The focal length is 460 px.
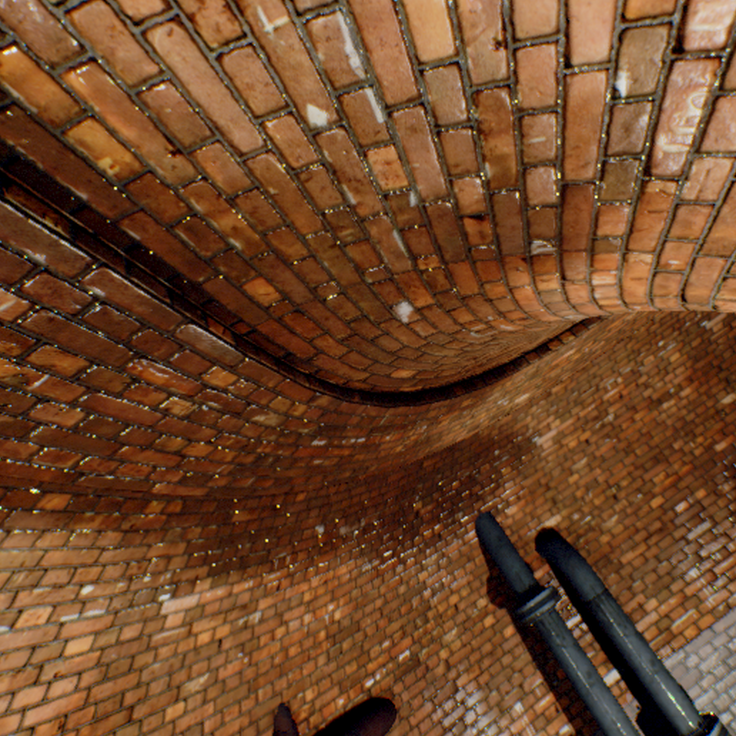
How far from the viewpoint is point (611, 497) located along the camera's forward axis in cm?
490

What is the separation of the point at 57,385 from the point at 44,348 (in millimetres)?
160

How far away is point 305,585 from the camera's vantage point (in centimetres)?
366

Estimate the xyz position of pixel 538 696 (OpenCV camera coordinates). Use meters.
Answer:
(1.66, 3.15, 4.46)

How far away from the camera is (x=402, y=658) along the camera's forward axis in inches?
168

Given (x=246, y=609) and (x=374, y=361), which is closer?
(x=374, y=361)

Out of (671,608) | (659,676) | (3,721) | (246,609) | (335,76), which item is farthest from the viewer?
(671,608)

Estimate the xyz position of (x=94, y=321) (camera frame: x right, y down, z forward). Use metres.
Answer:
(-0.72, -0.13, 1.27)

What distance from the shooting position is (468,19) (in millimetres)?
787

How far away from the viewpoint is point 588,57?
81 cm

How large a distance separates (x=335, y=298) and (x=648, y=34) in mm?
1168

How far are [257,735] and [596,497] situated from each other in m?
3.78

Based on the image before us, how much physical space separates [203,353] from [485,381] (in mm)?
2120

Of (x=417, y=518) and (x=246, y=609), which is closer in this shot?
(x=246, y=609)

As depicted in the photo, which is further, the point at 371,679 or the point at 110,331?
the point at 371,679

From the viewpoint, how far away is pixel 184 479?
2.13 m

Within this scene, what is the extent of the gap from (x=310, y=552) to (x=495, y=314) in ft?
8.31

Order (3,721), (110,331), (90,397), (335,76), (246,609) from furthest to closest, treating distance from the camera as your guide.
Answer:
(246,609) > (3,721) > (90,397) > (110,331) > (335,76)

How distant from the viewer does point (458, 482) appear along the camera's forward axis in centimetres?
439

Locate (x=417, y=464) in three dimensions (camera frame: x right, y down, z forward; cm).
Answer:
(44, 82, 394)

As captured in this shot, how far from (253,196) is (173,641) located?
2.76m

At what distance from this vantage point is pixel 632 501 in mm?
4891

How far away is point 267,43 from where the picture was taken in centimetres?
85
